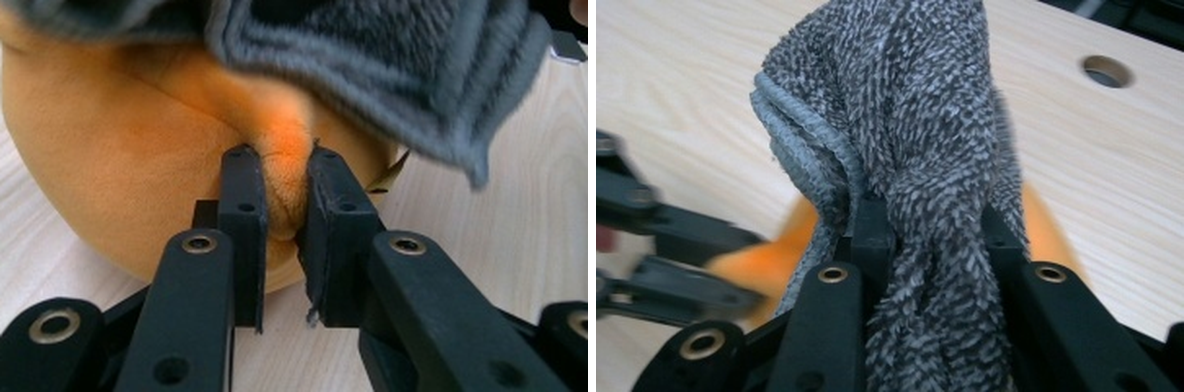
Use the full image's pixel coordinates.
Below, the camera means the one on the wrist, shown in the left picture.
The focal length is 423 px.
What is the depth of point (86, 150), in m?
0.118
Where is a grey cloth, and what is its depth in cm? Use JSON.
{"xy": [375, 33], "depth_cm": 10.6}
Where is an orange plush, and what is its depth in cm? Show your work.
Position in the image: (125, 131)
Opposite edges: (118, 265), (209, 53)
Span in the image = √((209 - 118)² + (265 - 53)²) = 231 px
Actual span ≈ 6.3 cm
Distance = focal length × actual span / span in the image = 423 × 6.3 / 231 = 11.5 cm
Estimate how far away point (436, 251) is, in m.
0.068
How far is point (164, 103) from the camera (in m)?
0.105
